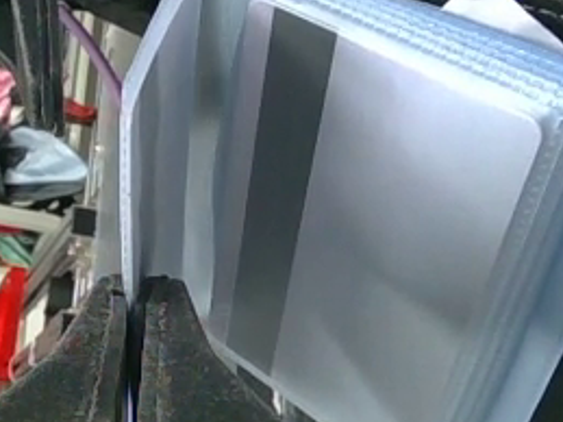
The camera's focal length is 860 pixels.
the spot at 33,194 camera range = 209.8 cm
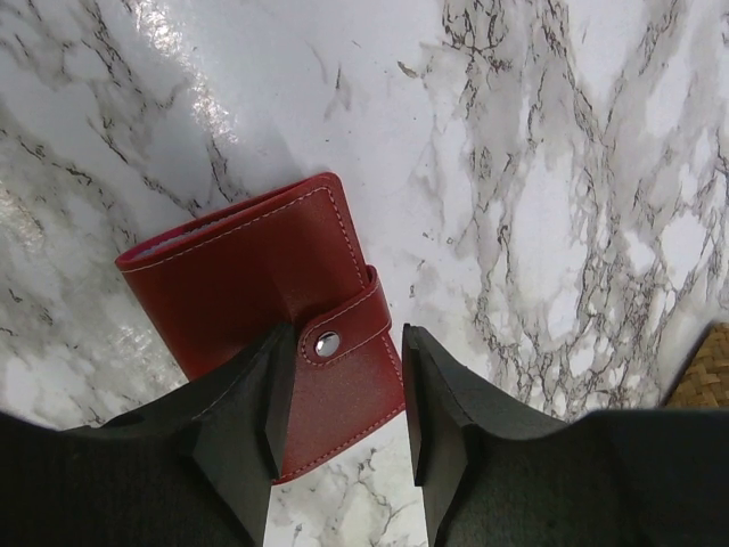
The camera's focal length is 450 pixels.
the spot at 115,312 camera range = 15.2 cm
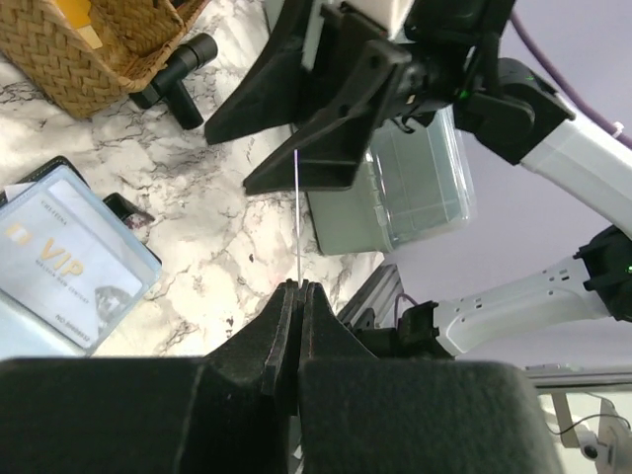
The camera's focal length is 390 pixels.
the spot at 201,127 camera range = 39.7 cm
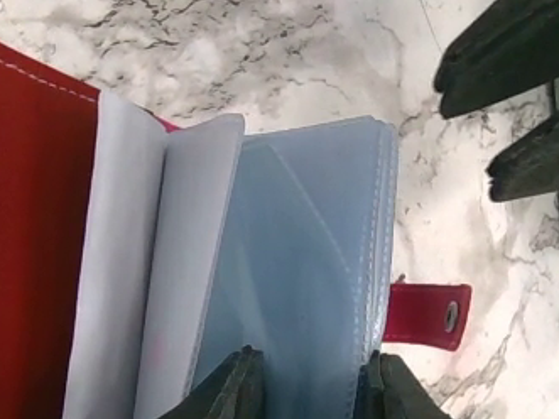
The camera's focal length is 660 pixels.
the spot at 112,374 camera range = 12.4 cm
